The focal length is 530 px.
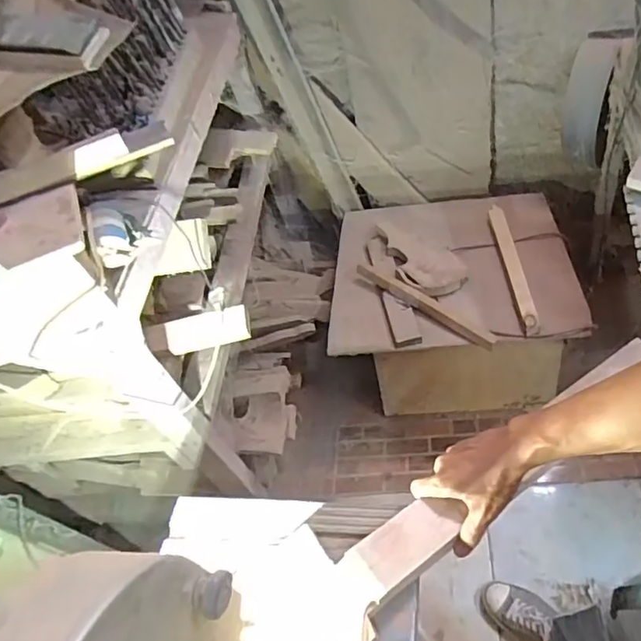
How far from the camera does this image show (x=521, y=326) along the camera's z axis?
3.838ft

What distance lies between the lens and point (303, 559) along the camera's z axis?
0.601 meters

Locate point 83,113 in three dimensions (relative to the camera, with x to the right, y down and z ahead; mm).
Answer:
(-390, -354, 963)

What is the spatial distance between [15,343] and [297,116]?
1011 mm

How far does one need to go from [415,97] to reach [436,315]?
639mm

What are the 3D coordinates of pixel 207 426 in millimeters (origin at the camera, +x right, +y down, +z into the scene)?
(-202, 195, 1059)

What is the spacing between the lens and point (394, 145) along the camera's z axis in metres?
1.544

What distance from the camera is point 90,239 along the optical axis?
728mm

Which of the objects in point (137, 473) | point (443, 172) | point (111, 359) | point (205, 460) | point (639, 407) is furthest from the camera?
point (443, 172)

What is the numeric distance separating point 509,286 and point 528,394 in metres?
0.339

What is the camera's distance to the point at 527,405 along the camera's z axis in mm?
1426

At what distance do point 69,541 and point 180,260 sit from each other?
60.2cm

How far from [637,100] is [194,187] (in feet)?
3.399

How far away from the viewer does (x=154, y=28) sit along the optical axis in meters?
1.032

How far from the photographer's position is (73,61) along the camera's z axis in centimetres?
66.5

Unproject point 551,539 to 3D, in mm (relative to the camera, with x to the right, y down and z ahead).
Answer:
(554, 521, 1228)

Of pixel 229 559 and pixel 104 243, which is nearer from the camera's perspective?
pixel 229 559

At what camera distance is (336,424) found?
5.033 feet

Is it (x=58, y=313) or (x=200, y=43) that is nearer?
(x=58, y=313)

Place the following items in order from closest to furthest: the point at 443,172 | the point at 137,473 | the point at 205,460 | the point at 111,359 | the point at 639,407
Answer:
the point at 639,407 < the point at 111,359 < the point at 205,460 < the point at 137,473 < the point at 443,172

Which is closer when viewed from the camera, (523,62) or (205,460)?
(205,460)

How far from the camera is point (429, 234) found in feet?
4.891

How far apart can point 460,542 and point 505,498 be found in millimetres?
73
